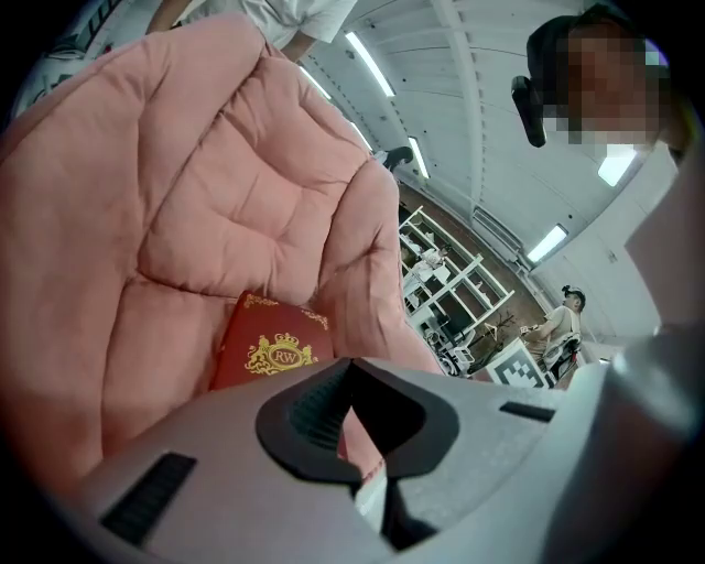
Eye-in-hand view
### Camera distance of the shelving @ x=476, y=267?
328.9 centimetres

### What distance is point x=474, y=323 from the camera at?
291.6 centimetres

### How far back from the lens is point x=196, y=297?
21.0 centimetres

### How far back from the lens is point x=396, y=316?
33.2 centimetres

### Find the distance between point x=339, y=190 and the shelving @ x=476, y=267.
408.8 centimetres

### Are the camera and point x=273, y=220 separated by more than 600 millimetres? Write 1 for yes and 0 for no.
0

